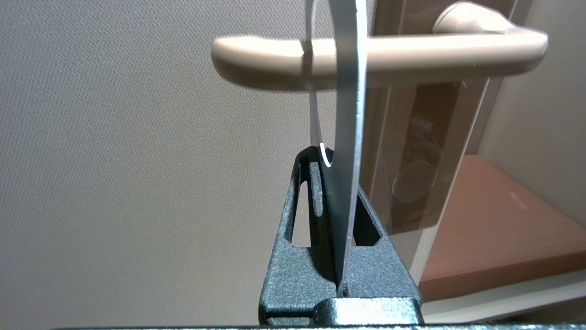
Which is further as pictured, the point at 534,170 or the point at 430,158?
the point at 534,170

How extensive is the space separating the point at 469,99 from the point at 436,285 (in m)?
0.523

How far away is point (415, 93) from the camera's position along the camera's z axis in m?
0.178

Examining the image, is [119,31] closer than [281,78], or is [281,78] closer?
[281,78]

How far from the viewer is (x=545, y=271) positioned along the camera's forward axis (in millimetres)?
676

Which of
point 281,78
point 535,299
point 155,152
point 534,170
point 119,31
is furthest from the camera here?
point 534,170

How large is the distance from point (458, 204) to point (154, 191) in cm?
78.9

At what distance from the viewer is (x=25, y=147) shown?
16.2 centimetres

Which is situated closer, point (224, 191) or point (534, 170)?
point (224, 191)

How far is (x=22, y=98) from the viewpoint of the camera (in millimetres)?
151

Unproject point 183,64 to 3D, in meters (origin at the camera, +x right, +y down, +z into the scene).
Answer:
(-0.060, -0.057, 0.161)

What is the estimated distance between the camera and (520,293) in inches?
26.01

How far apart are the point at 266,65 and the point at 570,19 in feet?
3.140

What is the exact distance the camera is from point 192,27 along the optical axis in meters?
0.154

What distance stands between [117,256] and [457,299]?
683 millimetres

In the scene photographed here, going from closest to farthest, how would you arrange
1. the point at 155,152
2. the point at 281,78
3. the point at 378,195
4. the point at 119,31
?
the point at 281,78
the point at 119,31
the point at 155,152
the point at 378,195

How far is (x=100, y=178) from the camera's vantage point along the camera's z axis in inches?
7.14

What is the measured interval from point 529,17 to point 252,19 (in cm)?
95.1

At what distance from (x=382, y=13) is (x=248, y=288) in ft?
0.767

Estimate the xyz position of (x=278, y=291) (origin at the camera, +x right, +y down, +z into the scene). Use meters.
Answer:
(-0.003, 0.028, 0.069)

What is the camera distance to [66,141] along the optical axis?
0.546 ft

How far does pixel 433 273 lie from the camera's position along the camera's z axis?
594 mm

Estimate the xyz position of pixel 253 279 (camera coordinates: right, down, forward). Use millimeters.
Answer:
(-35, 95, 259)
